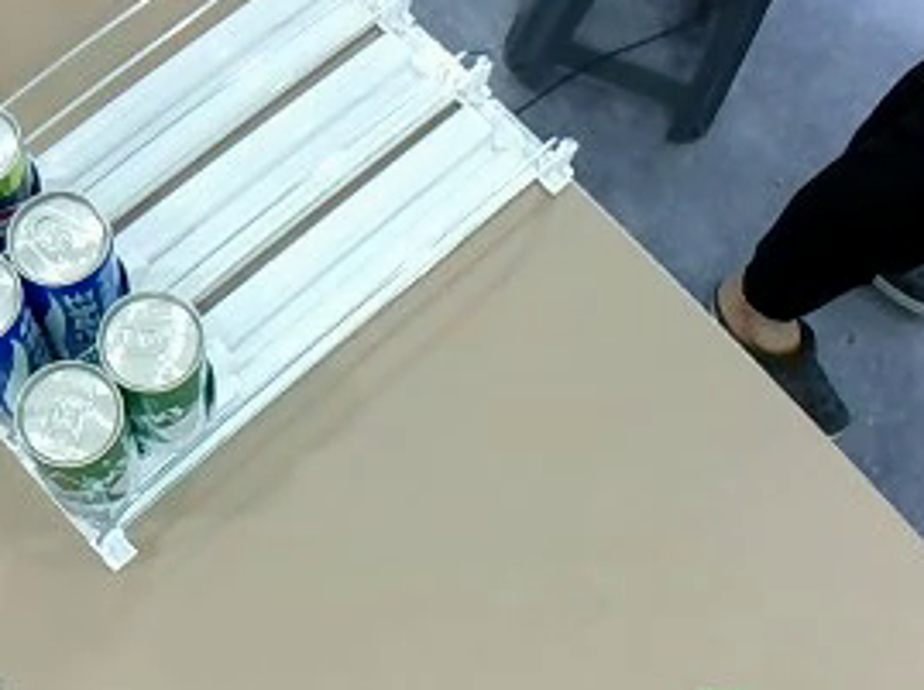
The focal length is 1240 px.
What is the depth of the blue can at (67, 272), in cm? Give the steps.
Physical size: about 4.7 cm
Edge pixels: (28, 291), (116, 251)
Size in pixels = sqrt((116 - 28)^2 + (291 - 251)^2) = 97 px
Distance from the camera = focal length * physical size / size in pixels = 1240 * 4.7 / 97 = 60.1 cm
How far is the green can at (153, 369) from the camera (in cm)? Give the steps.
Physical size: about 4.7 cm
Edge pixels: (112, 379), (209, 357)
Size in pixels = sqrt((209 - 112)^2 + (379 - 357)^2) = 99 px
Distance from the camera = focal length * physical size / size in pixels = 1240 * 4.7 / 99 = 58.9 cm
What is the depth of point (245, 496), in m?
0.709
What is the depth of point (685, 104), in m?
1.725
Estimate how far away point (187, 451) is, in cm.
70.1
